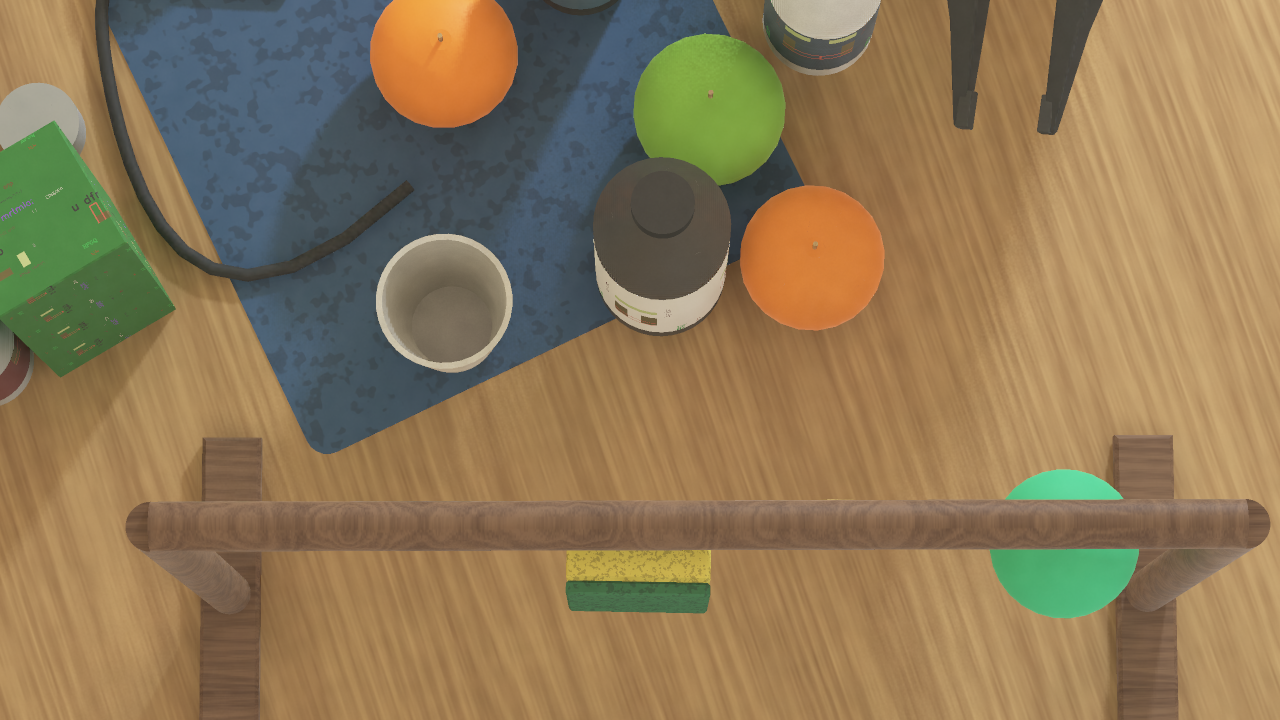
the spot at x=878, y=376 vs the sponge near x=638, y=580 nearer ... the sponge near x=638, y=580
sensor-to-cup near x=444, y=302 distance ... 2.17 m
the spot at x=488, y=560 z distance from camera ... 2.15 m
